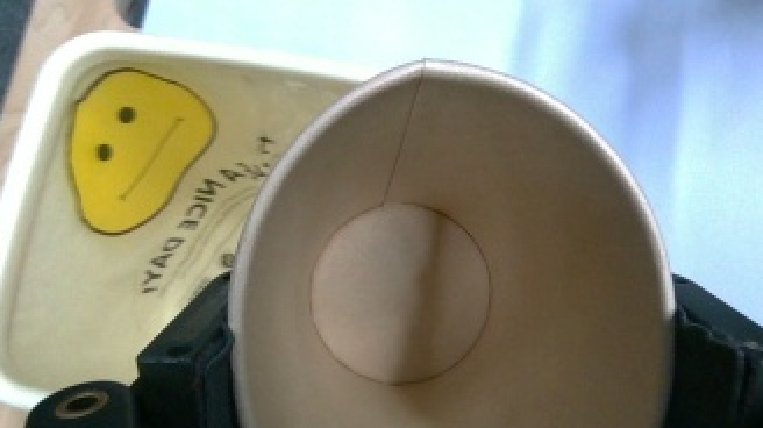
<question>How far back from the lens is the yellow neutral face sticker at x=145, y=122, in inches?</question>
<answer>9.7 inches from the camera.</answer>
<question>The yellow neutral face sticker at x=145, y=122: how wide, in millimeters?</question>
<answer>It measures about 64 millimeters.</answer>
